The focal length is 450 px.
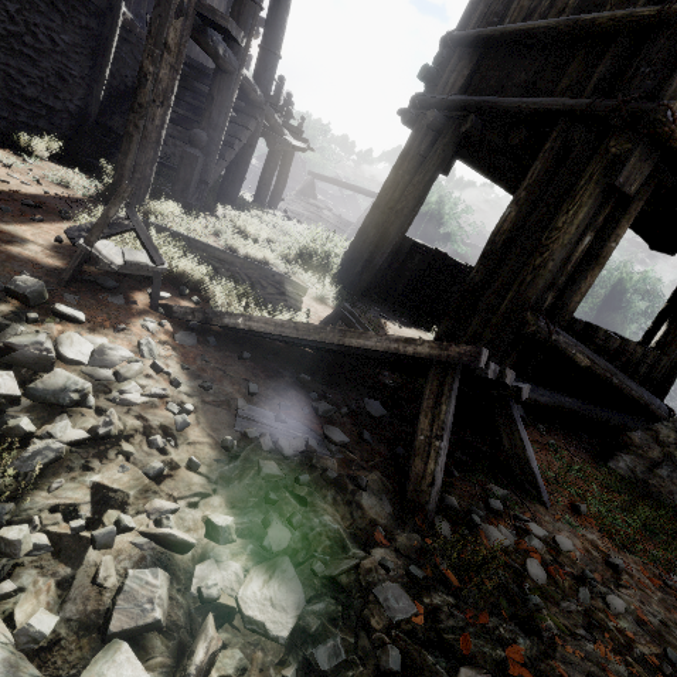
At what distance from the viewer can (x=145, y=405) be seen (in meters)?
2.18

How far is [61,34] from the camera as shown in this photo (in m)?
6.09

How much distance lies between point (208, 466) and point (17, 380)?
0.96m

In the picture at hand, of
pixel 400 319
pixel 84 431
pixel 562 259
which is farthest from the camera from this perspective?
pixel 400 319

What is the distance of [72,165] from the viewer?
682 centimetres

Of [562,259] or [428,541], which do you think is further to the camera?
[562,259]

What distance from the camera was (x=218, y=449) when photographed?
2151mm

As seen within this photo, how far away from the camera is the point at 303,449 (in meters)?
2.39

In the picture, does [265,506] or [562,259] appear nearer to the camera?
[265,506]

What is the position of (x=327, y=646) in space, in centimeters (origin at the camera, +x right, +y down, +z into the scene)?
(-4, 107, 156)

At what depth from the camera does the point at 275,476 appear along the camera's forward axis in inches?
80.6

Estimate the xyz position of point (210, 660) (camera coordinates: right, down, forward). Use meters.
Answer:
(-0.40, 1.00, 1.36)

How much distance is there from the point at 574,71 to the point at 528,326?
284cm

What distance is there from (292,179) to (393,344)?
48.1 metres

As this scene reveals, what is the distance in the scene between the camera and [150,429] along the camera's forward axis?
2061 mm

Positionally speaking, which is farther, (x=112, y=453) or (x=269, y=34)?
(x=269, y=34)

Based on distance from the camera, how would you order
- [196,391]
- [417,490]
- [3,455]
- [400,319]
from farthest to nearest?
1. [400,319]
2. [196,391]
3. [417,490]
4. [3,455]

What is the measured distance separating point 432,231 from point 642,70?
37458 millimetres

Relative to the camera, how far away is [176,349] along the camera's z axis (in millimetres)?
2748

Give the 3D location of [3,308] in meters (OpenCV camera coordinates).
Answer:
(-1.83, -0.17, 2.32)

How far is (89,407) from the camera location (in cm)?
198

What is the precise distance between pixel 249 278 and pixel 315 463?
217 centimetres

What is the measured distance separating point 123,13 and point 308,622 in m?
9.13
